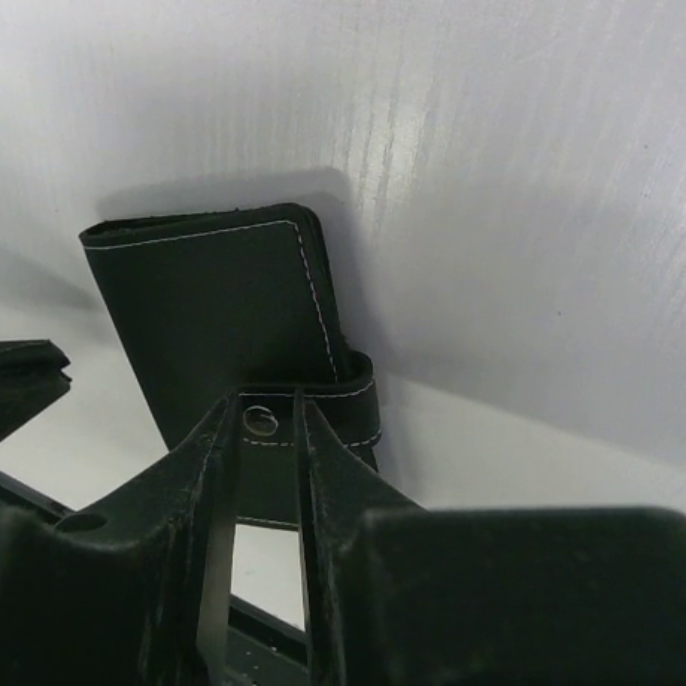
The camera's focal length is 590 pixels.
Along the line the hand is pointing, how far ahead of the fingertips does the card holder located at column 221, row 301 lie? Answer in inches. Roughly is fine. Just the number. 1
